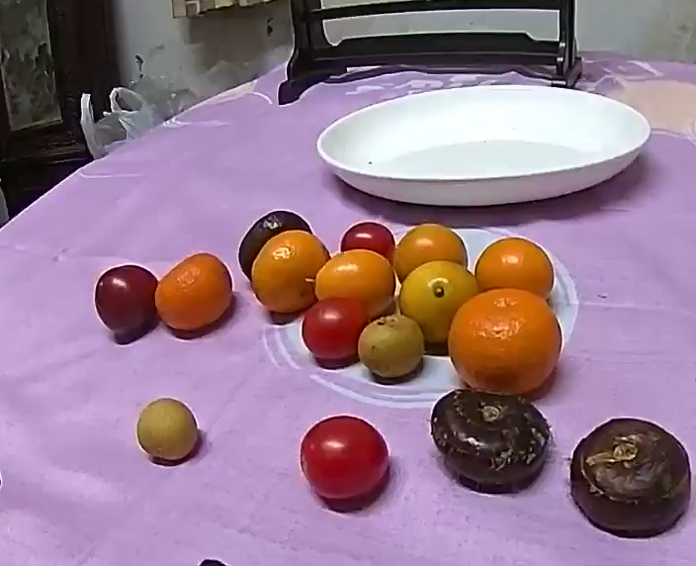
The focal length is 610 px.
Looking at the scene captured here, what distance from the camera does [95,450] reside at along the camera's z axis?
0.836 feet

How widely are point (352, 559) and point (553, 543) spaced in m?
0.066

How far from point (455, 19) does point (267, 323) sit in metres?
1.184

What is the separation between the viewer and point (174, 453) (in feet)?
0.775

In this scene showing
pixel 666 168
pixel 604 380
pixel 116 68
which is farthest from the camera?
pixel 116 68

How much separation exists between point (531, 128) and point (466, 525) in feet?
1.377

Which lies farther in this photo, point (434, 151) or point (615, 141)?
point (434, 151)

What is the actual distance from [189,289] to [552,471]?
205mm

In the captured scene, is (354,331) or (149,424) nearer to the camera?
(149,424)

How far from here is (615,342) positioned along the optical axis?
255mm

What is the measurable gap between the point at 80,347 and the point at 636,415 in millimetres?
298

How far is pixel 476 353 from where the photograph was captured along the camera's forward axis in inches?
9.04

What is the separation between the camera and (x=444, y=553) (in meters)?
0.178

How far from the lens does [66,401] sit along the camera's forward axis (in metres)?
0.292

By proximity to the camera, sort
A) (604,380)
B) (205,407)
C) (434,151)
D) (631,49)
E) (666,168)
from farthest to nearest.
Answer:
(631,49)
(434,151)
(666,168)
(205,407)
(604,380)

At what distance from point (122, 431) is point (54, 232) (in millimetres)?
310

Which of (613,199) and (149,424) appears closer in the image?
(149,424)

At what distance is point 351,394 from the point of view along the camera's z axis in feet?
0.845

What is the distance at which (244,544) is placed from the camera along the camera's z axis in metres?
0.194

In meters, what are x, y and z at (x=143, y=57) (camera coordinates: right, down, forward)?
(-0.651, -0.696, 1.715)

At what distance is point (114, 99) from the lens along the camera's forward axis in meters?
1.341

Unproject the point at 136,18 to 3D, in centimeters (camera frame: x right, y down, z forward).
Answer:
(-67.6, -81.0, 166.0)

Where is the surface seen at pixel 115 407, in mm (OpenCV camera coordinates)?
(-117, 55, 281)
